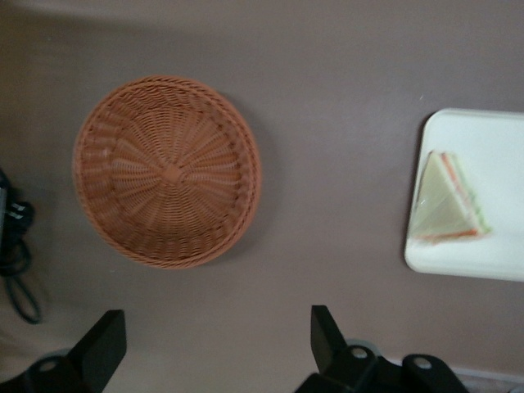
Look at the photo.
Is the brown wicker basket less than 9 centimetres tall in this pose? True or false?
True.
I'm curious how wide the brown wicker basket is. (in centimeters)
28.8 centimetres.
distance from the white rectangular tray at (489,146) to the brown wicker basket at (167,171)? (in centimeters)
51.7 centimetres.
